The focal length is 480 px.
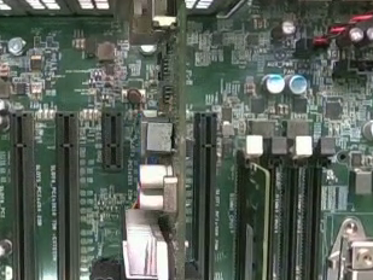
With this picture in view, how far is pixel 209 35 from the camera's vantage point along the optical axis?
214 millimetres

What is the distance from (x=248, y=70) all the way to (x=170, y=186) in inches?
4.05

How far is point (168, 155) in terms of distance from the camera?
0.442 ft

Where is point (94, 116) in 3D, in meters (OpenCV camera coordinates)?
(-0.041, -0.011, 0.211)

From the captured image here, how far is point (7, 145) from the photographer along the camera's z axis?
20.4cm

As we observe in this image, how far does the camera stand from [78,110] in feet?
0.688

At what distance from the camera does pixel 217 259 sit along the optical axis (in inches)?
8.69

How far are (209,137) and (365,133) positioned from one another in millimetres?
70

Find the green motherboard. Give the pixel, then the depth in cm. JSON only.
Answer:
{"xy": [71, 73], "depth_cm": 20.8}

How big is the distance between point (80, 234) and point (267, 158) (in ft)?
0.295

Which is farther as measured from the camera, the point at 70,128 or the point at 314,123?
the point at 314,123

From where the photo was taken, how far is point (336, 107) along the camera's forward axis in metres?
0.223

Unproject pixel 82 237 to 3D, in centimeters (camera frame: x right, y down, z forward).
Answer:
(-4.7, 4.4, 21.3)

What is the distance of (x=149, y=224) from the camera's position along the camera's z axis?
144 mm

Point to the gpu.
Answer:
[155, 218]

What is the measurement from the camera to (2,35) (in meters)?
0.203

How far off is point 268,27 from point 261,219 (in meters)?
0.085
